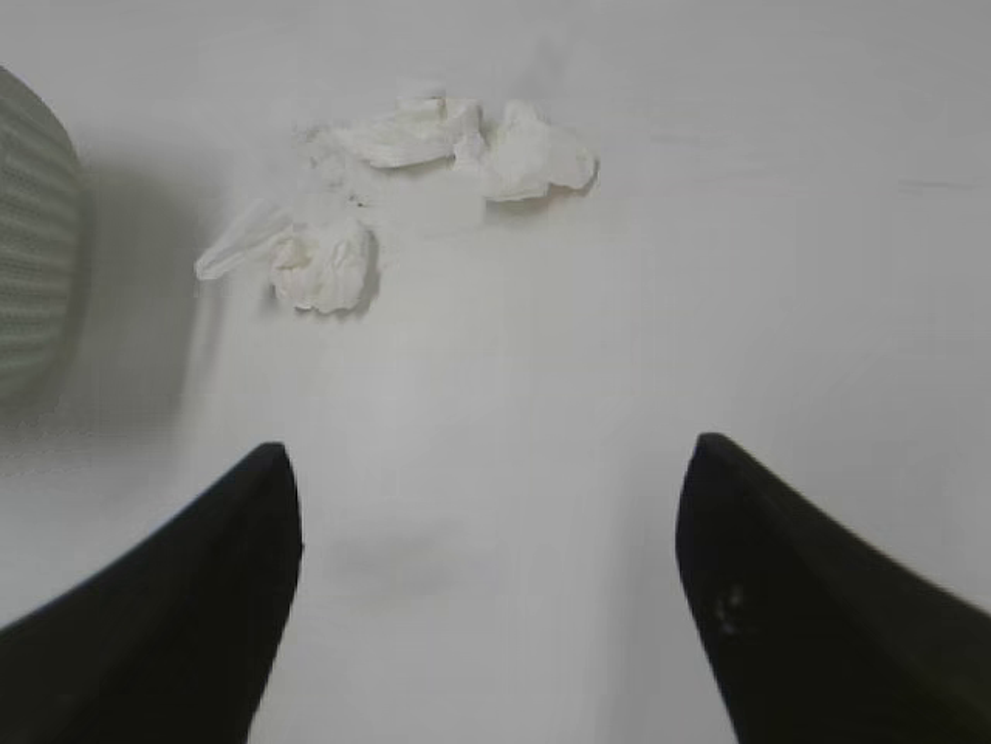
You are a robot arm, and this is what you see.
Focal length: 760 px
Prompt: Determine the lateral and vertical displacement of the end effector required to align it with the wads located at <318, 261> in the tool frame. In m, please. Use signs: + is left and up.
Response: 0.073, -0.033

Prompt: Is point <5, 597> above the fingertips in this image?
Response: no

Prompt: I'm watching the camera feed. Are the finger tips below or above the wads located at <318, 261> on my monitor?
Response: below

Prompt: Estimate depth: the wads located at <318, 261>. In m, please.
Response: 0.338

